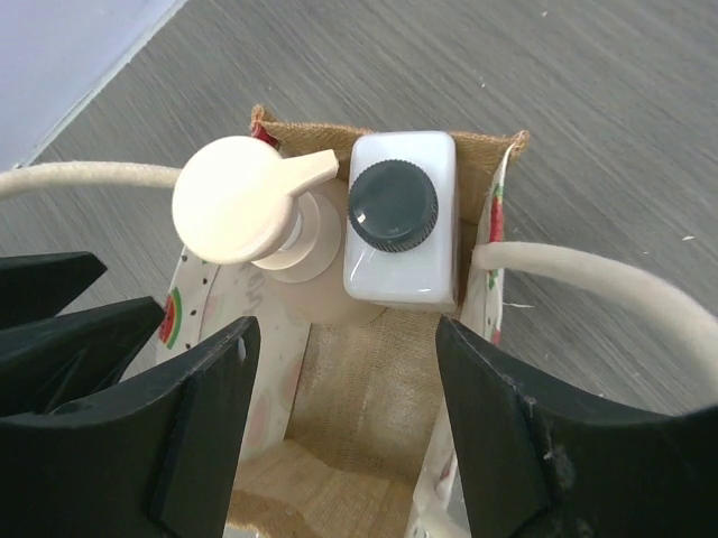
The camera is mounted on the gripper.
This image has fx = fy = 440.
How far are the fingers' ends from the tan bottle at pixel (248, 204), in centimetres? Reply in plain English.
The distance from the fingertips to the tan bottle at pixel (248, 204) is 5.6 cm.

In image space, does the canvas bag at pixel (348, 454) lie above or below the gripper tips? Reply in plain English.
In the photo, the canvas bag at pixel (348, 454) is below the gripper tips.

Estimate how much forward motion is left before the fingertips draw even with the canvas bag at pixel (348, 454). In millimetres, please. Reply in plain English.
The gripper's remaining advance to be level with the canvas bag at pixel (348, 454) is 29 mm.

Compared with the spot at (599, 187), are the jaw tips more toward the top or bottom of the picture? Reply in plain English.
The jaw tips are closer to the bottom edge than the spot at (599, 187).

